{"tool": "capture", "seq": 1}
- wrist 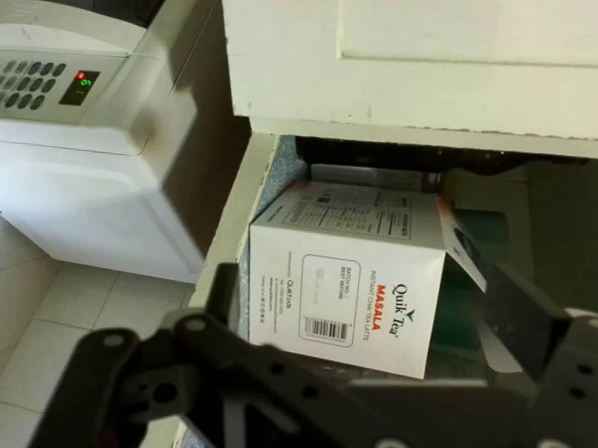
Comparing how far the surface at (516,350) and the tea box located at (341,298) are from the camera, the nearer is the surface at (516,350).
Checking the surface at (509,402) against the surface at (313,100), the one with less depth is the surface at (509,402).
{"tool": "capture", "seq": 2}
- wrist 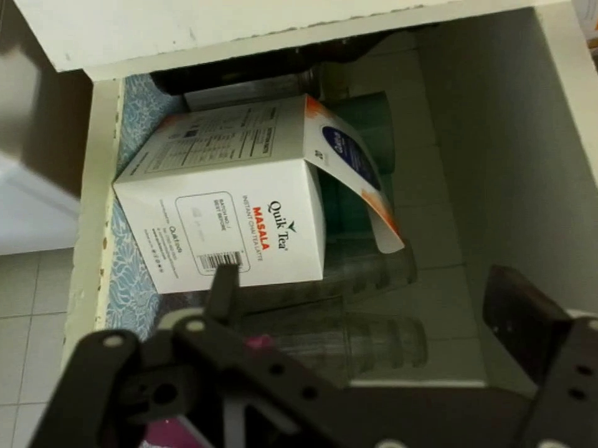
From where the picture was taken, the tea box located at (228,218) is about 11.8 in away.
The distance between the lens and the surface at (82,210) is 11.3 in.
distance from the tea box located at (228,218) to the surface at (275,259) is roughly 1.8 in
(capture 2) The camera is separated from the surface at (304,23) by 10.6 in.
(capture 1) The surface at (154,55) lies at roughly 14.1 in from the camera.
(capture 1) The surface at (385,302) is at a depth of 11.8 in.
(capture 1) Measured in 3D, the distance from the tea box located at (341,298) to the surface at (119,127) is 7.8 in.
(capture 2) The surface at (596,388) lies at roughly 3.5 in from the camera.
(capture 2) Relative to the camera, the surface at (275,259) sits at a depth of 12.5 in.
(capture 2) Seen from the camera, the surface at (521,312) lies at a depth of 5.5 in.
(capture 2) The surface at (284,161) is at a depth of 11.0 in.
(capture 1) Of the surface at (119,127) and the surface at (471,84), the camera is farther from the surface at (119,127).
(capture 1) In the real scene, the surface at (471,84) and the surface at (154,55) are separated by 9.4 in, point to point.
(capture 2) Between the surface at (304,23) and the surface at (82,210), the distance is 7.1 in.
